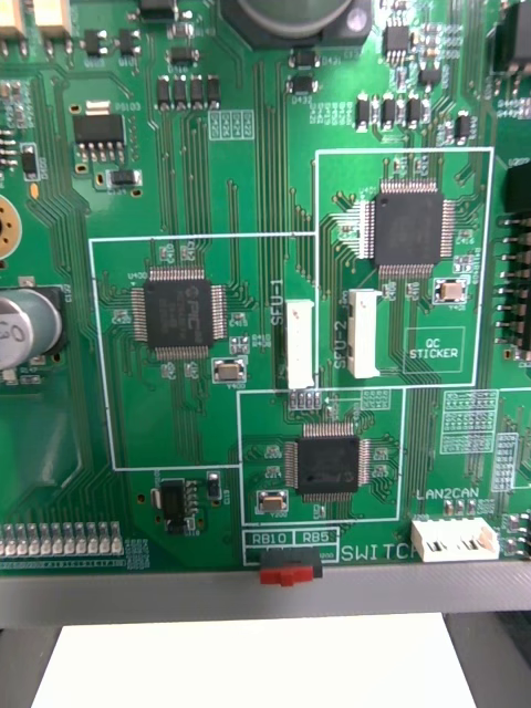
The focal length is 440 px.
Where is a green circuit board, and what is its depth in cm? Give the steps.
Position in the image: (227, 271)
Edge pixels: (265, 47), (265, 550)
Span in the image = 550 - 47 = 503 px
Physical span ≈ 7.6 cm
Depth = focal length * physical span / span in the image = 440 * 7.6 / 503 = 6.6 cm
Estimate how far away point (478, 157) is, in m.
0.060
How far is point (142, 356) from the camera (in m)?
0.066
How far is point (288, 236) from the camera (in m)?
0.062
